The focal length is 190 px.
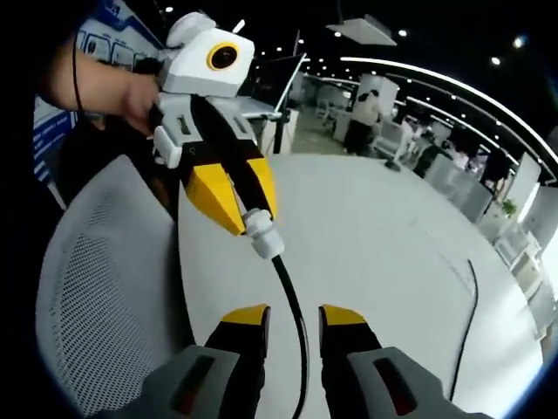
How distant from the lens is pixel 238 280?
0.252 m

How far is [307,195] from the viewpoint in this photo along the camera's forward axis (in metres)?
0.467

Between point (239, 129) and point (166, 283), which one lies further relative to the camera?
point (166, 283)

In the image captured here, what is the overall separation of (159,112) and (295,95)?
5.484 meters

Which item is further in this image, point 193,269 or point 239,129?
point 193,269

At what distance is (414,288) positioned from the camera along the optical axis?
0.930 ft

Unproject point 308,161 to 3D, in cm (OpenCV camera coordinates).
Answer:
(7.8, -20.4, 65.5)

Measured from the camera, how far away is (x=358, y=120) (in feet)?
10.315

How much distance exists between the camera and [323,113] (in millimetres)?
4328

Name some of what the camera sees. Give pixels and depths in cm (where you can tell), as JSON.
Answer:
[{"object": "gland", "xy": [262, 236], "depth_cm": 11.2}, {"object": "cable", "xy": [282, 275]}]

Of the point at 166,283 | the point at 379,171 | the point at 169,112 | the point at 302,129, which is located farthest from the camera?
the point at 302,129

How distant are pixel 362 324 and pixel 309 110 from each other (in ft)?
17.971

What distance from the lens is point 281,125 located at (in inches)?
28.38

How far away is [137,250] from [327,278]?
11.63 inches

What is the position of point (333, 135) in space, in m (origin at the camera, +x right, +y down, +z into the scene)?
(1.118, -1.944, 4.040)

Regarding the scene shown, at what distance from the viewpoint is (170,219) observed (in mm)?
315

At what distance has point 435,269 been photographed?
0.332 m

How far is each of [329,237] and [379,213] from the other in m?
0.214
